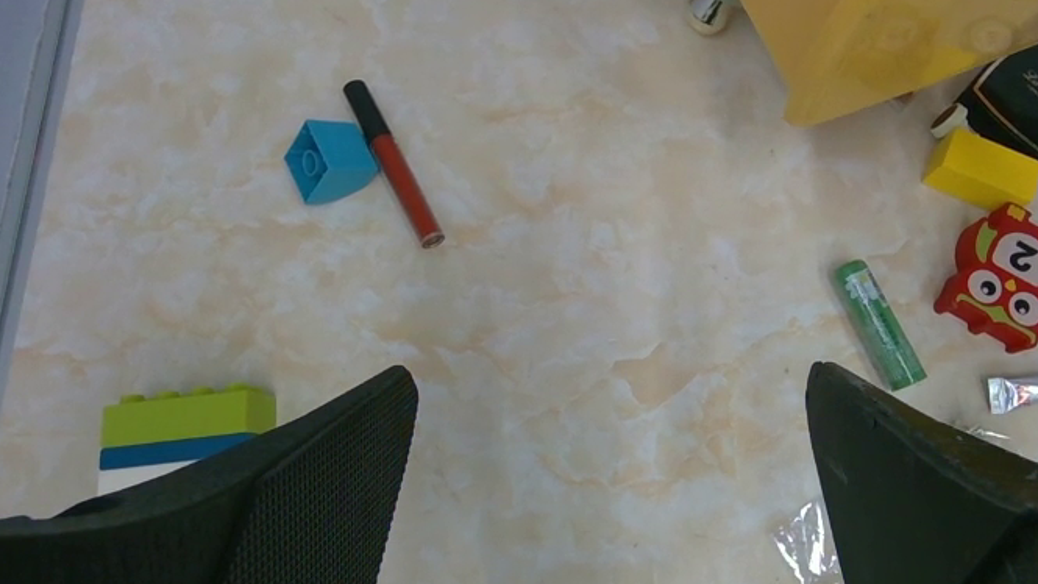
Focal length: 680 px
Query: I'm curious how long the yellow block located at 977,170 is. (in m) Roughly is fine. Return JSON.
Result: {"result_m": 0.06}
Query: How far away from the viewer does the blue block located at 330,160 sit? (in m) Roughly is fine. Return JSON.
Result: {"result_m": 0.34}
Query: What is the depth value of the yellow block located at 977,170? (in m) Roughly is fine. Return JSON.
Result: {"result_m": 0.35}
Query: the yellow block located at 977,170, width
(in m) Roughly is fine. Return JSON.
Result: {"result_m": 0.03}
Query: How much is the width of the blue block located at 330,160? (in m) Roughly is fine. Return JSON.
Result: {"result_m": 0.04}
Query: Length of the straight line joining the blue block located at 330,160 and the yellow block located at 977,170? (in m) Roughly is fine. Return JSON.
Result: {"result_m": 0.34}
